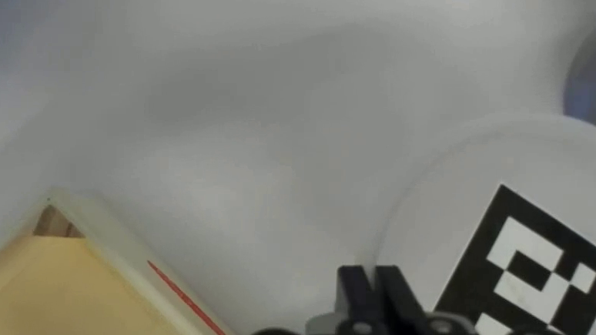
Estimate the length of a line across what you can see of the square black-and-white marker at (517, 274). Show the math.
True size ≈ 4.8 cm
Edge pixels: (467, 247), (595, 317)
Apparent size = √((595 − 467)² + (317 − 247)²) = 146 px
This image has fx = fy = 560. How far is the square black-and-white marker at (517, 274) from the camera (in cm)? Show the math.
Distance = focal length × true size ÷ apparent size = 560 × 4.8 ÷ 146 = 18.4 cm
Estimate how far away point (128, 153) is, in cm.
24.3
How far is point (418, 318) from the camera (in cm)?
13.4
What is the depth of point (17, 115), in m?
0.236
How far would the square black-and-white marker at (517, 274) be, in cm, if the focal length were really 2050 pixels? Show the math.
Distance = focal length × true size ÷ apparent size = 2050 × 4.8 ÷ 146 = 67.4 cm
